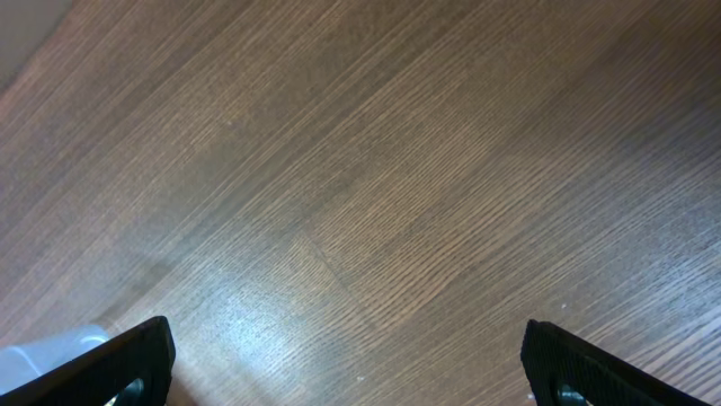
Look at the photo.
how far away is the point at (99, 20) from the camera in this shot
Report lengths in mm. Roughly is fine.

Roughly 318 mm from the viewpoint.

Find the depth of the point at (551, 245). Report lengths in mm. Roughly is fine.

Somewhere near 248 mm.

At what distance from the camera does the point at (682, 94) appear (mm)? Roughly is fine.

The camera is 234 mm from the point at (682, 94).

